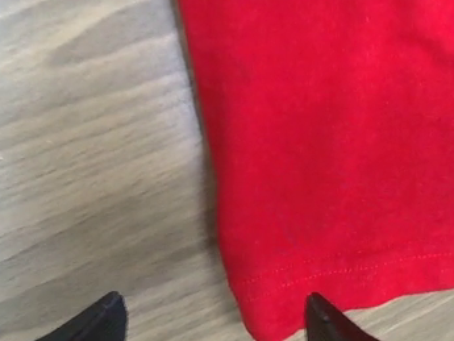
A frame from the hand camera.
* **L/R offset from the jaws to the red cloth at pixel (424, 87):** 0.07m to the right
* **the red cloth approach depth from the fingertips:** 0.07m
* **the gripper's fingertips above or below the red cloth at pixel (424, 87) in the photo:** below
